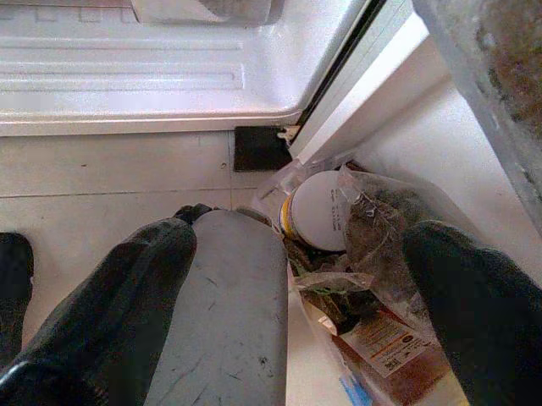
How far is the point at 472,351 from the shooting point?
0.243ft

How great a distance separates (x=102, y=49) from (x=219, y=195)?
23.1 cm

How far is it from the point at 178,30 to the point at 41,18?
0.456 feet

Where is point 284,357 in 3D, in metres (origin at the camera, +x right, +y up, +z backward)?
(0.004, -0.054, -0.116)

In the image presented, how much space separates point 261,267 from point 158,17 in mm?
347

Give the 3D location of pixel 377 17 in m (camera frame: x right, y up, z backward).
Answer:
(0.066, 0.114, -0.214)

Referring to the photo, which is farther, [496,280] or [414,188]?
[414,188]

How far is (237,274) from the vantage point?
136 millimetres

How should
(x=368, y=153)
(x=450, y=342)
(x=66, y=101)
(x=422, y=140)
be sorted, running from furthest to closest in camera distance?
(x=66, y=101)
(x=368, y=153)
(x=422, y=140)
(x=450, y=342)

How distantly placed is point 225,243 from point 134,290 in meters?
0.09

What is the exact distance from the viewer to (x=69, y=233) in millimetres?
485

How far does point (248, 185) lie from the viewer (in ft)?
1.65

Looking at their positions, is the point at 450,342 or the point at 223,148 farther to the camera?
the point at 223,148

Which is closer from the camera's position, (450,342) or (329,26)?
(450,342)

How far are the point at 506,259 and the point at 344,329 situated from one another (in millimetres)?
212

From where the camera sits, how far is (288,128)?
441mm

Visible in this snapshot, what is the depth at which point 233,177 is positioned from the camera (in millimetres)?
497

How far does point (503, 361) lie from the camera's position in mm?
65

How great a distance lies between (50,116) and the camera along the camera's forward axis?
43.9 cm

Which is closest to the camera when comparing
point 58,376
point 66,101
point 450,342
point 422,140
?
point 58,376

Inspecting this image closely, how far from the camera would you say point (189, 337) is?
3.92 inches

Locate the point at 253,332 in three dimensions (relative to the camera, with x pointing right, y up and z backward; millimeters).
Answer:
(-6, -45, -114)

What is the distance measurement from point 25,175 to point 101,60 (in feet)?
0.66
